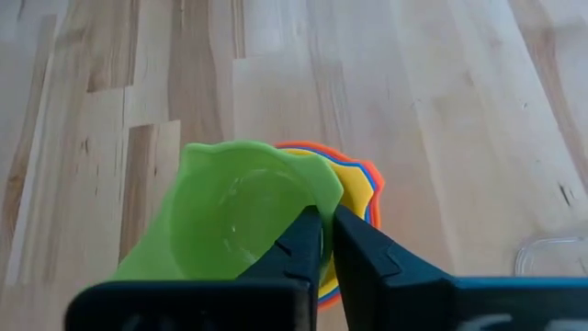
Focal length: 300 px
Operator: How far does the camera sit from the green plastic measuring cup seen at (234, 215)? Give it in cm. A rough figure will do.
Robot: 13 centimeters.
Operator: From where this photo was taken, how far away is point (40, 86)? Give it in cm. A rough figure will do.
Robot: 27 centimeters.
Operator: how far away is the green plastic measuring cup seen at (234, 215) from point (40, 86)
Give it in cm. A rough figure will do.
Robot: 26 centimeters.
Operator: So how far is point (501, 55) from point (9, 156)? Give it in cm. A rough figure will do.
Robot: 40 centimeters.
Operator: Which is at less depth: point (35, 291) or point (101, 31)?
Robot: Point (35, 291).
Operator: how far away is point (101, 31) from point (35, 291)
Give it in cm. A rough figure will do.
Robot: 23 centimeters.
